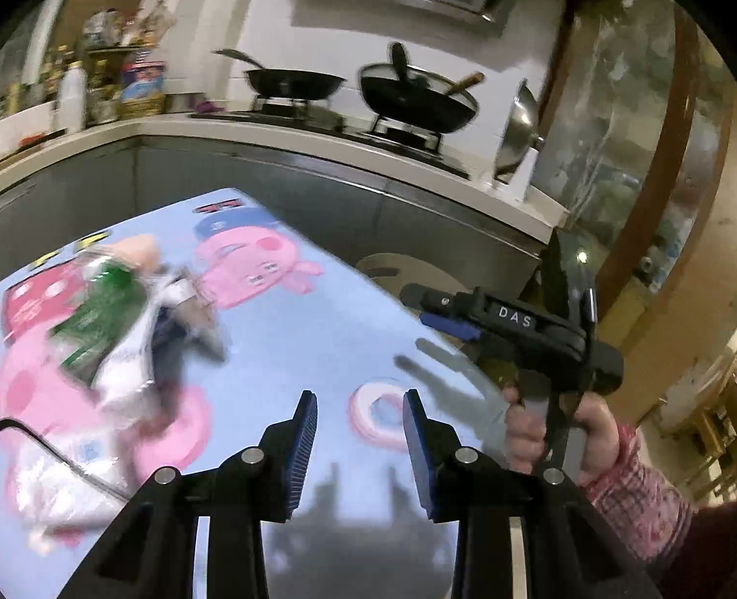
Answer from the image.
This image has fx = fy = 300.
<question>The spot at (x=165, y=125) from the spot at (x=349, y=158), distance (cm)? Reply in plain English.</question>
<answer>The distance from the spot at (x=165, y=125) to the spot at (x=349, y=158) is 53.0cm.</answer>
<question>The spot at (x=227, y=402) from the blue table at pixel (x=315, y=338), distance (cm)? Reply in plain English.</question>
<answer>The distance from the spot at (x=227, y=402) to the blue table at pixel (x=315, y=338) is 11.0cm.</answer>
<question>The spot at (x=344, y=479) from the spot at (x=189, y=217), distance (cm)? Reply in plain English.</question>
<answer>The distance from the spot at (x=344, y=479) to the spot at (x=189, y=217) is 41.6cm.</answer>
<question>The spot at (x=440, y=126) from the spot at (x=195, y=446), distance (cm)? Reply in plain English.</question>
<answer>The distance from the spot at (x=440, y=126) to the spot at (x=195, y=446) is 78.0cm.</answer>
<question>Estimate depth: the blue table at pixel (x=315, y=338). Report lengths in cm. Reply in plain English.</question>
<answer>The depth of the blue table at pixel (x=315, y=338) is 28.8cm.</answer>
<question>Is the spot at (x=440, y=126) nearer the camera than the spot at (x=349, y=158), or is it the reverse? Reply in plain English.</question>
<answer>From the camera's viewpoint, the closer of the spot at (x=440, y=126) and the spot at (x=349, y=158) is the spot at (x=349, y=158).</answer>
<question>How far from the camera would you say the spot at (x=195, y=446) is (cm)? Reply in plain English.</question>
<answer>The depth of the spot at (x=195, y=446) is 17.0cm.</answer>
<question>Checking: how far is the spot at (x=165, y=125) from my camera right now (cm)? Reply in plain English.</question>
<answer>The spot at (x=165, y=125) is at a depth of 55.8cm.</answer>
